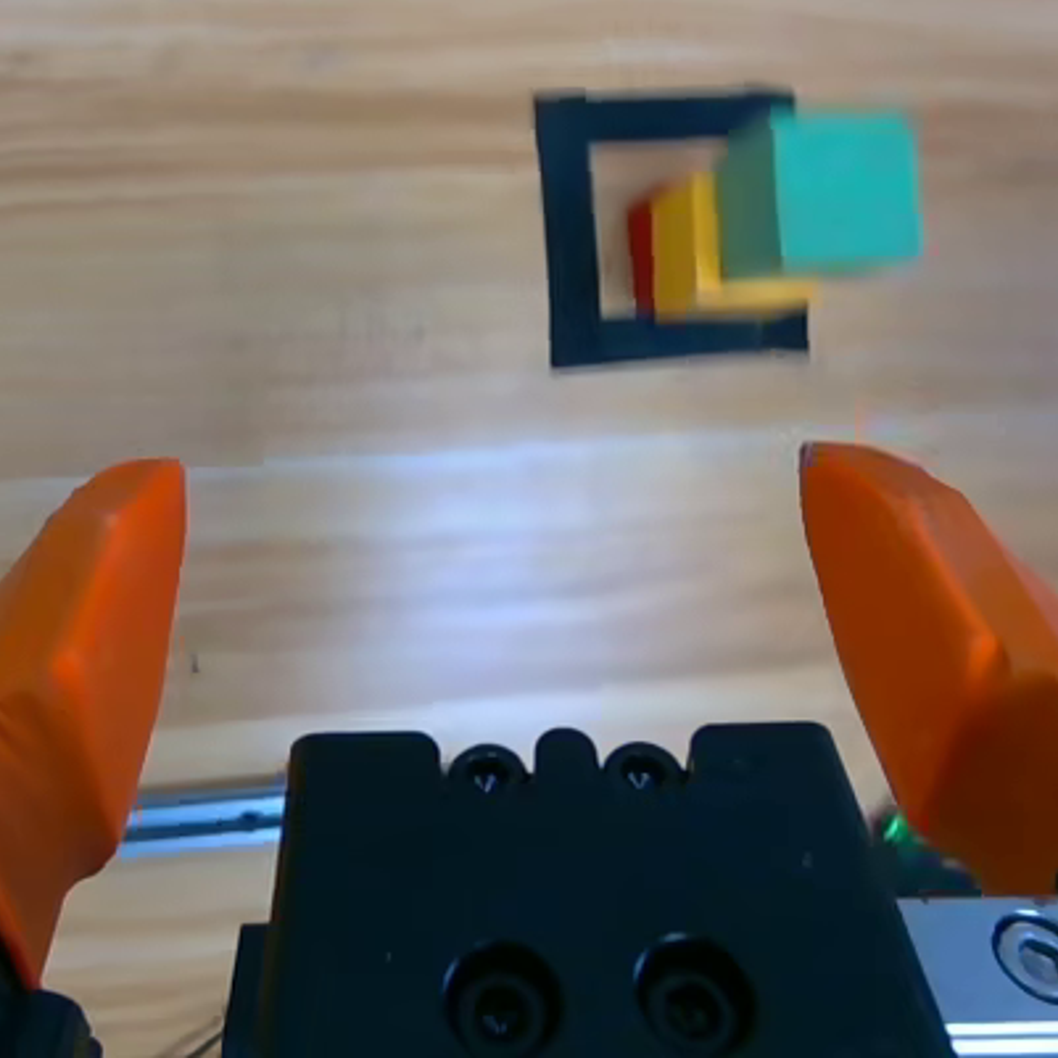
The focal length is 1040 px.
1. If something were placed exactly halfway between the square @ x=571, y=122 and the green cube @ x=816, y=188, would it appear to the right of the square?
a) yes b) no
a
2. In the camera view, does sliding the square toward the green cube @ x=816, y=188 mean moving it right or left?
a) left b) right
b
